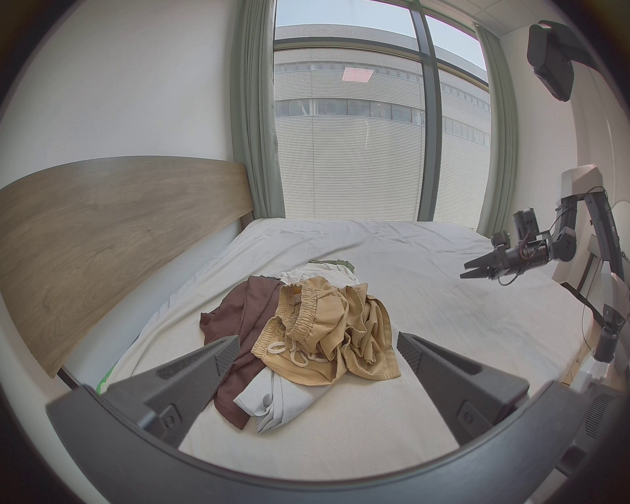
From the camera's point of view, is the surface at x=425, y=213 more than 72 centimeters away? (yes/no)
yes
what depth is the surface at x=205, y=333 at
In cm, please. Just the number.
32.9
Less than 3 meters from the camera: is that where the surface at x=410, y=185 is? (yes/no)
yes
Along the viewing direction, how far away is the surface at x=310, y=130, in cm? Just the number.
124.3
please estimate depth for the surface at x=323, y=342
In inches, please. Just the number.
10.9
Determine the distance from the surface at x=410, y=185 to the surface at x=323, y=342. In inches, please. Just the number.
65.1
